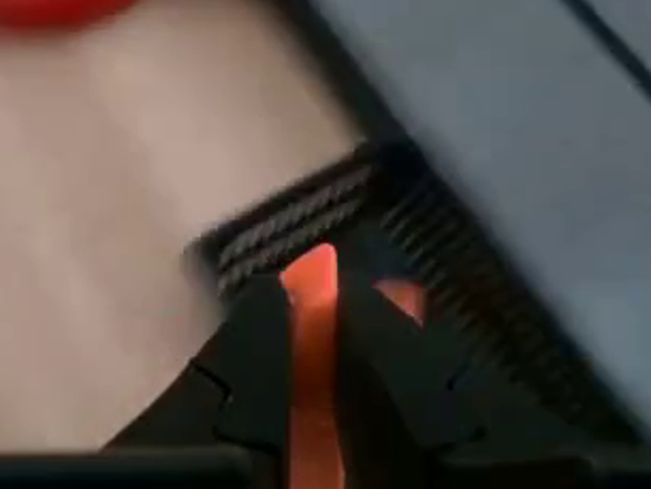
camera depth of the spot at pixel (x=263, y=163) ... 0.312 meters
the spot at pixel (x=472, y=92) z distance from camera ... 1.161 meters
Euclidean distance the spot at pixel (x=263, y=163) to the spot at pixel (x=342, y=197) ... 0.051 meters
estimated 3D distance, the spot at pixel (x=389, y=221) to the spot at pixel (x=472, y=92) ... 0.914 meters
d(the spot at pixel (x=240, y=131), the spot at pixel (x=163, y=195)) ... 0.048 meters
estimated depth of the spot at pixel (x=163, y=195) ... 0.293 meters
the spot at pixel (x=161, y=188) depth value ... 0.294 meters
